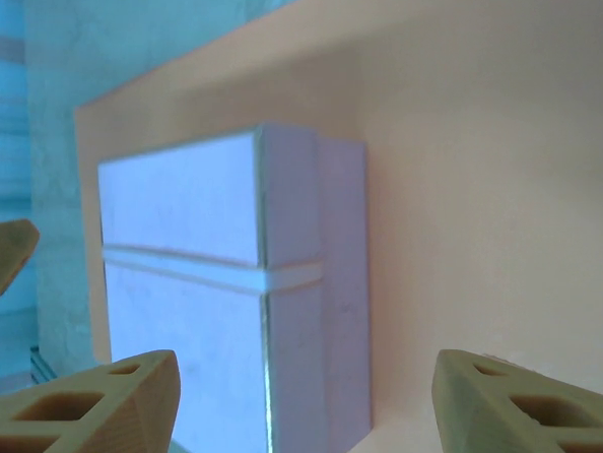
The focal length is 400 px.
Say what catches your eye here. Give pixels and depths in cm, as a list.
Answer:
- box (185, 287): 18.2 cm

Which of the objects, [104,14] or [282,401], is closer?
[282,401]

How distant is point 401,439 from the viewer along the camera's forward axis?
190mm

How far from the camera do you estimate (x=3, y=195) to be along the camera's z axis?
599 mm

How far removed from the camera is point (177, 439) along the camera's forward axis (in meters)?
0.198

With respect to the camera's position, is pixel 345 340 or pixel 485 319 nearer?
pixel 485 319

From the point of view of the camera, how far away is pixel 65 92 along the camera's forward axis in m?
0.463

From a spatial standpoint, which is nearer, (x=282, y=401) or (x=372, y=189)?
(x=282, y=401)

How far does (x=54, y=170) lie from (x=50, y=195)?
1.68 inches

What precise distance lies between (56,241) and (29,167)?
16.7cm

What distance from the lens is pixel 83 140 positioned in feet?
1.426

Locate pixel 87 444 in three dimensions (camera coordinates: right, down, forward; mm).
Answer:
(-31, 32, 58)

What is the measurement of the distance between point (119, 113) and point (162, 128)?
0.269ft

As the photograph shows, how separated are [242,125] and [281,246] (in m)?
0.128

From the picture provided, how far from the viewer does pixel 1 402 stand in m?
0.069

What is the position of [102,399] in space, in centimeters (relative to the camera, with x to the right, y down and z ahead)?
(-3.5, 3.0, 7.0)

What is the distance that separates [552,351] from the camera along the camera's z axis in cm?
14.4

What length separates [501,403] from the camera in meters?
0.067
